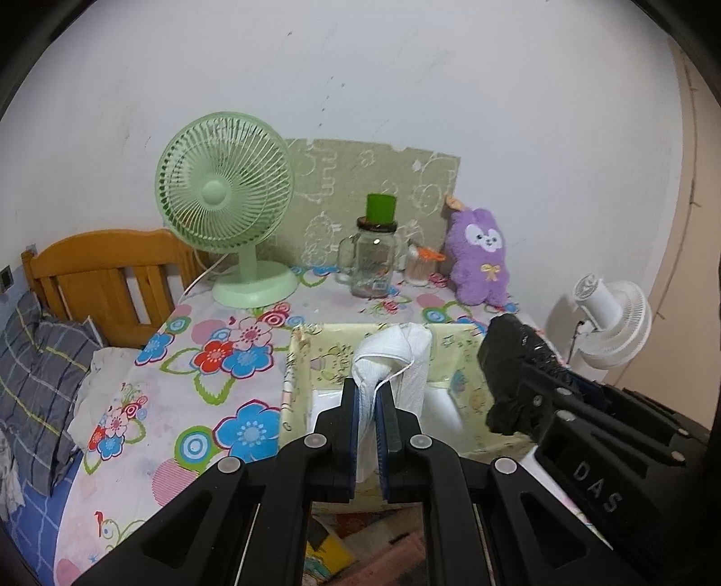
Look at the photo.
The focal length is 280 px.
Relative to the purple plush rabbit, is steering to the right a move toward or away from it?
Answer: toward
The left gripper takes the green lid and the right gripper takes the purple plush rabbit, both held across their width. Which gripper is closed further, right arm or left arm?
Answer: left arm
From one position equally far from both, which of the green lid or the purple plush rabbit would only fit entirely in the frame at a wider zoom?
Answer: the purple plush rabbit
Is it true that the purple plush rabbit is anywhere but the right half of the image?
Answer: no
